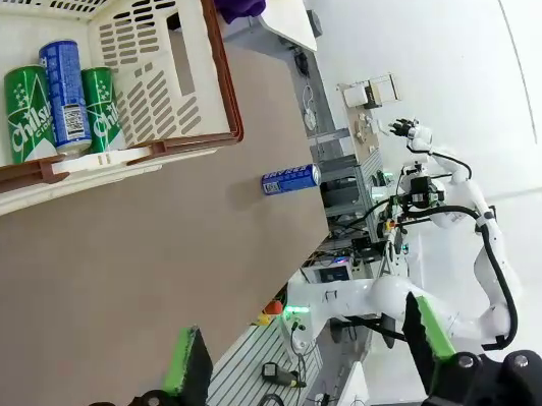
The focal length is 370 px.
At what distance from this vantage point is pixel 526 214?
3.670 metres

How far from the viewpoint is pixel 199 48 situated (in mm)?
387

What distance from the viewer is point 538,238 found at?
3.650 meters

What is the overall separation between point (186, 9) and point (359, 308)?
90.0 cm

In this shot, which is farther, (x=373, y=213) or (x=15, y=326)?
(x=373, y=213)

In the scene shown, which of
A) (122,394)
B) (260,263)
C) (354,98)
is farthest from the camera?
(354,98)

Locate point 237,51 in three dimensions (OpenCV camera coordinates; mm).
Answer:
(-84, -377, 866)

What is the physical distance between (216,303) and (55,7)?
0.534m

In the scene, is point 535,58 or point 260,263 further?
point 535,58

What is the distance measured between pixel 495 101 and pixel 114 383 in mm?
4369

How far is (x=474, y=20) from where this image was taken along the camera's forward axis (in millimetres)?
3359

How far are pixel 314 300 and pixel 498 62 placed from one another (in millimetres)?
3818

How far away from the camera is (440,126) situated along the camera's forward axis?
390.8 cm

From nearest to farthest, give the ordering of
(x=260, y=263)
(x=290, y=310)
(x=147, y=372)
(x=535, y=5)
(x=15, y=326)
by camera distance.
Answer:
1. (x=15, y=326)
2. (x=147, y=372)
3. (x=260, y=263)
4. (x=290, y=310)
5. (x=535, y=5)

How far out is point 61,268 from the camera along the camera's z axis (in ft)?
1.244

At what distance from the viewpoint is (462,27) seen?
345.1 cm

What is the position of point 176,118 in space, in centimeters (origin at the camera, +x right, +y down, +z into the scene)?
(-11.1, -10.0, 41.9)

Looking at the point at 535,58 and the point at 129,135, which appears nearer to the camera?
the point at 129,135

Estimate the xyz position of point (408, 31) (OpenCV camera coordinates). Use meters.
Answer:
(1.550, -1.999, 3.742)

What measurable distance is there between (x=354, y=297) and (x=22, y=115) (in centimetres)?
94.0

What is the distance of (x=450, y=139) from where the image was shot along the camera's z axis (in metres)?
3.897

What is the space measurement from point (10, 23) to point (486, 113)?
435.3 cm

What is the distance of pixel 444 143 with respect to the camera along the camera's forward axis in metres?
3.943
